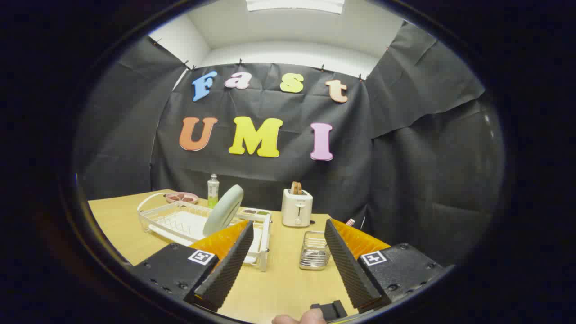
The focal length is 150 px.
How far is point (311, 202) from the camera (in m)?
0.610
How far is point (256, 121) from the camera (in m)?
0.986
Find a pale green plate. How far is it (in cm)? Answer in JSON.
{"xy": [223, 210], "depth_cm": 30.0}
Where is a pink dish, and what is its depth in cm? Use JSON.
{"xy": [181, 197], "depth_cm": 64.6}
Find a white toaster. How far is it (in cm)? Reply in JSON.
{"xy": [296, 207], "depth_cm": 58.9}
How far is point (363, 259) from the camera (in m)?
0.061
